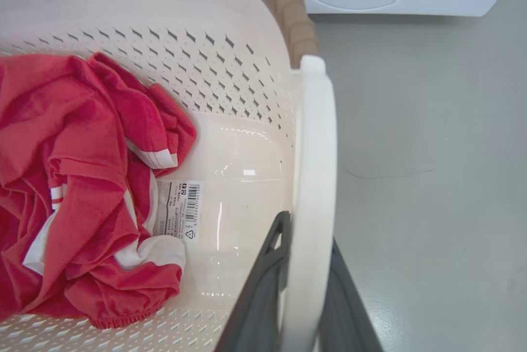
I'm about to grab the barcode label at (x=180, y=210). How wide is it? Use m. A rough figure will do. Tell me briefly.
Approximately 0.04m.
